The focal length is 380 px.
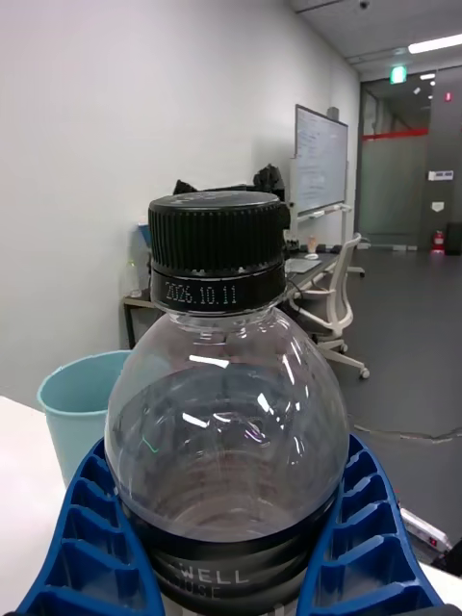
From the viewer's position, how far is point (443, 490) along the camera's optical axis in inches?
60.78

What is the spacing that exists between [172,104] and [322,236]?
2.721 meters

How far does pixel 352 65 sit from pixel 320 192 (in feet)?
9.506

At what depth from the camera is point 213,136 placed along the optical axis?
2.591 meters

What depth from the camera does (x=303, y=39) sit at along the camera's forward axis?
3752 millimetres

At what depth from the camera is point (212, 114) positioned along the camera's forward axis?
8.369 ft

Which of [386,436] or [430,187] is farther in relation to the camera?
[430,187]

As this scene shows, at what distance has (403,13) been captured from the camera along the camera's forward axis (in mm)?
4033

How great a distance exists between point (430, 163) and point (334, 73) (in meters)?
1.913

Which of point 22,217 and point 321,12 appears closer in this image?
point 22,217

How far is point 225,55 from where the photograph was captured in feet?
8.560

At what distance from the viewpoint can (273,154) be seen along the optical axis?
3430 mm

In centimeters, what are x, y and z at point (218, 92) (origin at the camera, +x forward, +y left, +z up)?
(258.9, 5.5, 150.9)

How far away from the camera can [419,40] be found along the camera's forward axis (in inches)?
189.17

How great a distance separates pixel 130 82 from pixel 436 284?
3869 millimetres

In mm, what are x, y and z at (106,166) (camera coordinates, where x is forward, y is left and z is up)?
(1850, 593, 714)

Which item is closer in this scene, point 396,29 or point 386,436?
point 386,436

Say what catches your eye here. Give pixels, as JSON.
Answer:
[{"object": "black cap", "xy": [218, 246]}]
